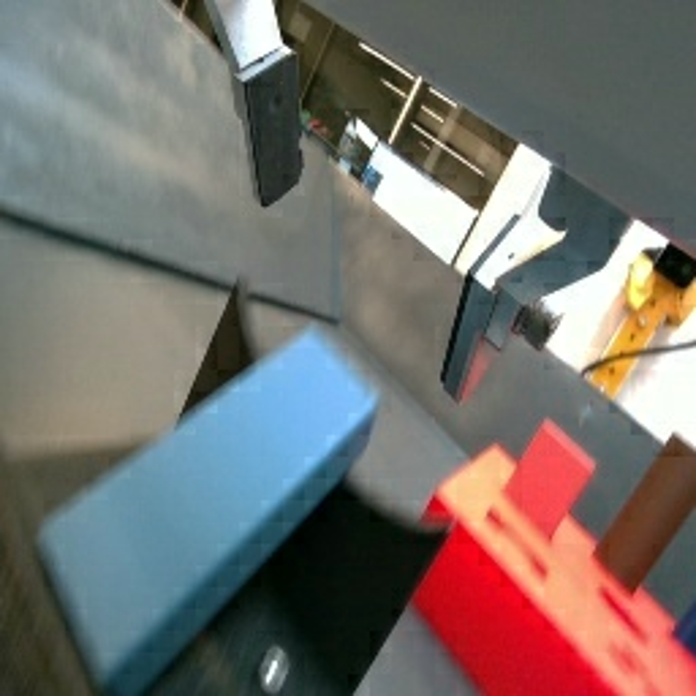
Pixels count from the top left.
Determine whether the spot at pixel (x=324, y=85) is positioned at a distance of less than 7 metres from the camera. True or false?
true

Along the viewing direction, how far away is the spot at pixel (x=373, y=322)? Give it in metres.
approx. 0.629 metres

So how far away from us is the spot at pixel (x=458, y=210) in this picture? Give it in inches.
approx. 93.1 inches

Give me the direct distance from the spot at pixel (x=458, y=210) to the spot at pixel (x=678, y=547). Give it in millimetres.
approx. 2076 millimetres

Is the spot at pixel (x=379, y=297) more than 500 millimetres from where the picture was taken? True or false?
true

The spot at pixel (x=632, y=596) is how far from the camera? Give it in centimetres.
approx. 33.6 centimetres

